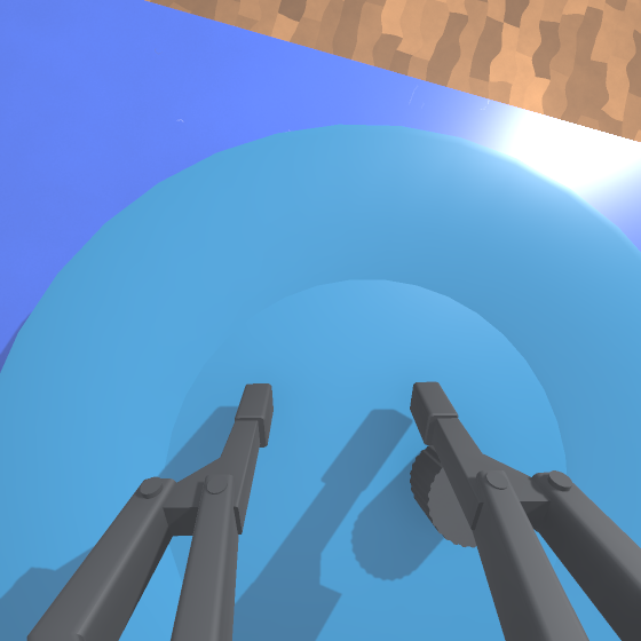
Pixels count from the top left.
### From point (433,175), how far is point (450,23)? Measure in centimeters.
~118.6 centimeters.

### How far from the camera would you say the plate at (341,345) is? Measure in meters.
~0.123 meters.

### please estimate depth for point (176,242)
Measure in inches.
~4.5 inches.

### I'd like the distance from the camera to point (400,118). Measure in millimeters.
~136 millimeters.

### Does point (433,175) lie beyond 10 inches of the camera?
No.

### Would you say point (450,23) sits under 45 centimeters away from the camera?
No.

